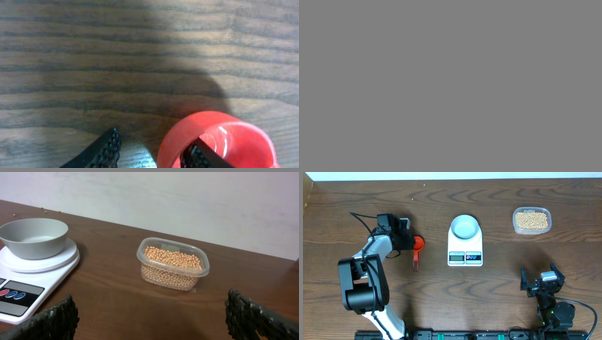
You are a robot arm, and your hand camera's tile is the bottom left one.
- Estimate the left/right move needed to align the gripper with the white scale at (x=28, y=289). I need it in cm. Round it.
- Left 21 centimetres.
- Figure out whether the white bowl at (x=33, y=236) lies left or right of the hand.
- Left.
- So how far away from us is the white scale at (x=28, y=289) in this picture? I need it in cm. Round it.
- 26 centimetres.
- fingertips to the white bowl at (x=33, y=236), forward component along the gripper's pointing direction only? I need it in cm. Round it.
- 26 centimetres.
